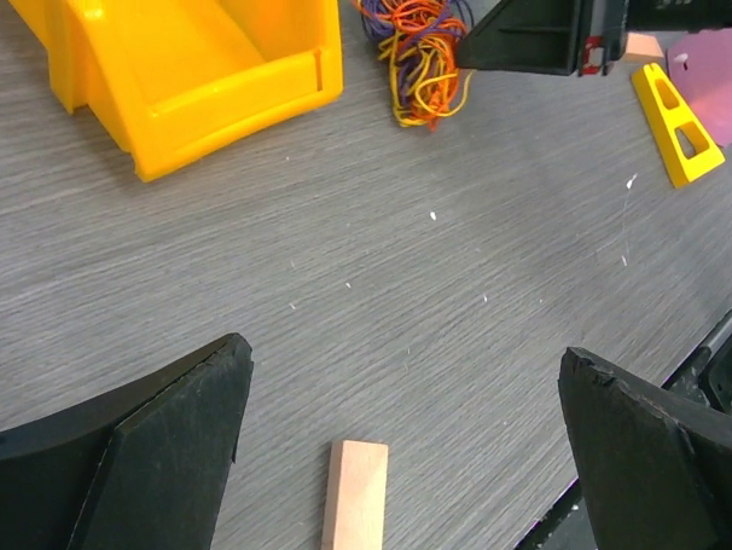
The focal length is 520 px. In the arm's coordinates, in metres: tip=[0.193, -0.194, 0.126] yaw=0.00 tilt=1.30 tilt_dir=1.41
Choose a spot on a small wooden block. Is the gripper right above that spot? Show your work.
Small wooden block: pixel (355, 498)
Going straight down, the gripper lands at: (277, 412)
Error right in the picture ≈ 0.036 m
Error up in the picture ≈ -0.038 m
Picture right, in the arm's axes = (cos(yaw), sin(yaw)) = (cos(0.00), sin(0.00)) = (1.000, 0.000)
Picture up, in the arm's axes = (-sin(yaw), cos(yaw)) = (0.000, 1.000)
Move = error right · picture right + error up · picture up = 0.036 · (1.000, 0.000) + (-0.038) · (0.000, 1.000) = (0.036, -0.038) m
Goal = tip + move = (0.193, -0.194) + (0.036, -0.038) = (0.229, -0.232) m
Length of the move = √(0.036² + (-0.038)²) = 0.052 m
Lined up (within 0.02 m)? 0.052 ≥ 0.02, so no
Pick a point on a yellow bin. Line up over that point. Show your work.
Yellow bin: pixel (191, 71)
Going straight down, the gripper lands at: (277, 412)
Error right in the picture ≈ -0.066 m
Error up in the picture ≈ 0.171 m
Picture right, in the arm's axes = (cos(yaw), sin(yaw)) = (cos(0.00), sin(0.00)) = (1.000, 0.000)
Picture up, in the arm's axes = (-sin(yaw), cos(yaw)) = (0.000, 1.000)
Move = error right · picture right + error up · picture up = -0.066 · (1.000, 0.000) + 0.171 · (0.000, 1.000) = (-0.066, 0.171) m
Goal = tip + move = (0.193, -0.194) + (-0.066, 0.171) = (0.127, -0.023) m
Length of the move = √((-0.066)² + 0.171²) = 0.183 m
Lined up to begin with (within 0.02 m)? 0.183 ≥ 0.02, so no
